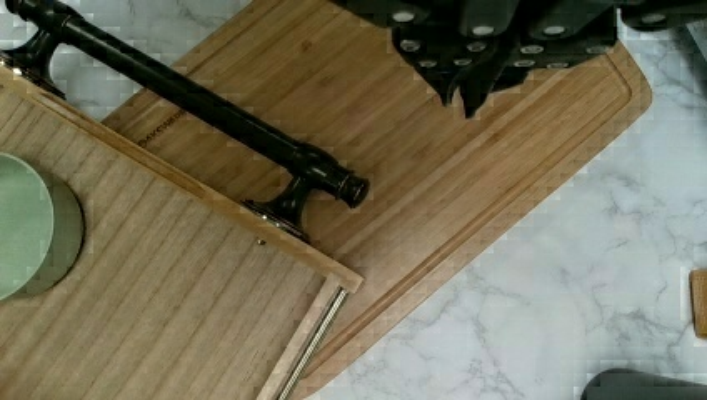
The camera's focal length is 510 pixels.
### farther from camera: the bamboo cutting board seen at x=501, y=167 or the long black bar handle seen at x=192, y=95? Reply in plain English.
Between the bamboo cutting board seen at x=501, y=167 and the long black bar handle seen at x=192, y=95, the more distant from the lens is the bamboo cutting board.

### Find the depth of the point at x=227, y=204. Reply in plain English.
The point at x=227, y=204 has a depth from the camera of 0.329 meters.

### what depth is the point at x=587, y=357 at
Reply in plain English.
The camera is separated from the point at x=587, y=357 by 0.427 meters.

### How much is the distance from the long black bar handle seen at x=192, y=95 to the point at x=162, y=362? Reply in plain English.
A string stretched from the long black bar handle seen at x=192, y=95 to the point at x=162, y=362 would measure 0.203 meters.

